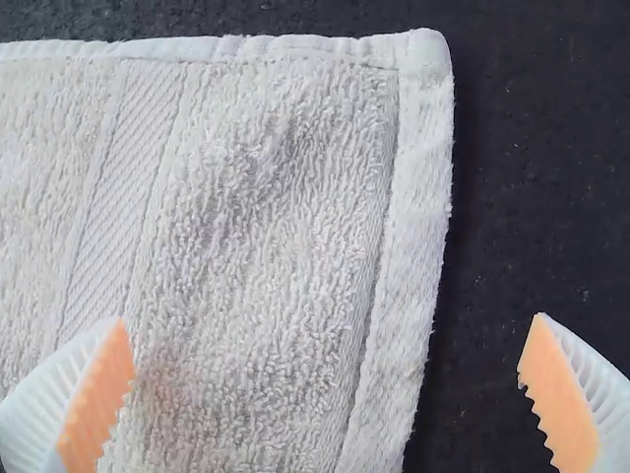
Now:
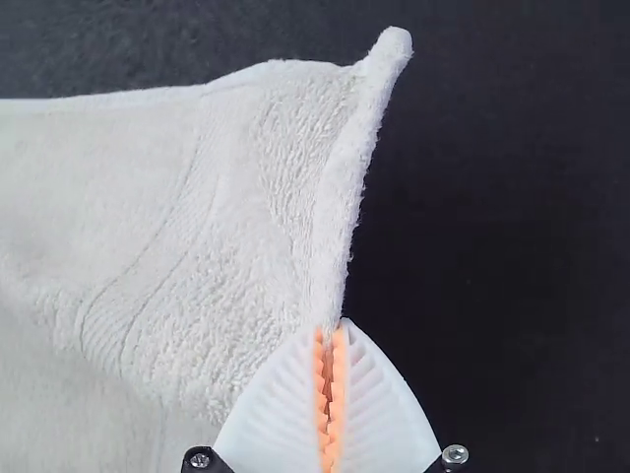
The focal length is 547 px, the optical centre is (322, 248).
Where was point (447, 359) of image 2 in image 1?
out of view
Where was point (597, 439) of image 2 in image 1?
out of view
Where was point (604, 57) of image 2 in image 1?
[618, 84]
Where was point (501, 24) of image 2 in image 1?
[463, 32]
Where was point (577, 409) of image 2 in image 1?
out of view
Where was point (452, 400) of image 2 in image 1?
out of view
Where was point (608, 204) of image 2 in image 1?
out of view
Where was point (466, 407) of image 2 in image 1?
out of view
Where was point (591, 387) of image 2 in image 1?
out of view
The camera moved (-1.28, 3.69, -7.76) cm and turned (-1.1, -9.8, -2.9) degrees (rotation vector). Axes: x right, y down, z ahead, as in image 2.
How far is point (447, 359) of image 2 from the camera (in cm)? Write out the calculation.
In image 1: out of view, so can't triangulate
Depth ≈ 17.9 cm
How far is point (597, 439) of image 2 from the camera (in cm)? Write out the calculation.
In image 1: out of view, so can't triangulate
Depth ≈ 15.7 cm
